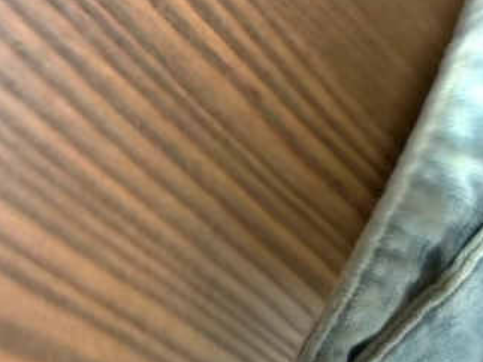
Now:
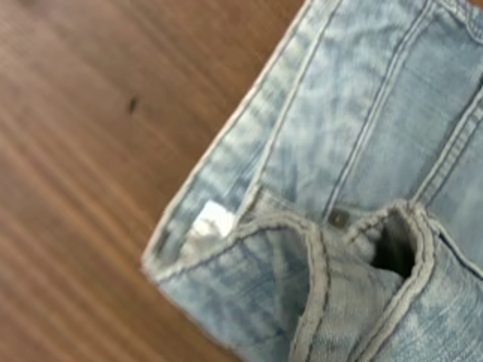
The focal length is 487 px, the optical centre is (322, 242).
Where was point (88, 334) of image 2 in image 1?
[115, 133]
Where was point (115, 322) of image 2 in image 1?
[153, 116]
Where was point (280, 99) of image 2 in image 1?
out of view
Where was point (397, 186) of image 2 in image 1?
out of view
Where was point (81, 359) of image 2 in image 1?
[110, 170]
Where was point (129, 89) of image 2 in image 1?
out of view
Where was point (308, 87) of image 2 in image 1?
out of view
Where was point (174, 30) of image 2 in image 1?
out of view
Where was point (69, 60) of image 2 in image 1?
out of view
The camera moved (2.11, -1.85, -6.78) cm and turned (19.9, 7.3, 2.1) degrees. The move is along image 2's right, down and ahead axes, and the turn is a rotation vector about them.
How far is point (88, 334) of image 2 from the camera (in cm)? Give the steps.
Match in image 1: (115, 133)
Lens distortion: small
Without the rotation = (115, 133) rotated by (-19.9, -7.3, -2.1) degrees = (39, 312)
Parallax in x = 39 - 88 = -49 px
Pixels from centre = 39 - 322 = -283 px
Depth = (focal length * move right - pixels from centre * move ahead) / parallax = (487 * 2.11 - (-283) * (-6.78)) / (-49) = (1027.57 - 1918.74) / (-49) = -891.17 / (-49) = 18.2 cm
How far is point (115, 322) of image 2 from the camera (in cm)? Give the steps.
Match in image 1: (153, 116)
Lens distortion: small
Without the rotation = (153, 116) rotated by (-19.9, -7.3, -2.1) degrees = (83, 294)
Parallax in x = 83 - 115 = -32 px
Pixels from centre = 83 - 322 = -239 px
Depth = (focal length * move right - pixels from centre * move ahead) / parallax = (487 * 2.11 - (-239) * (-6.78)) / (-32) = (1027.57 - 1620.42) / (-32) = -592.85 / (-32) = 18.5 cm
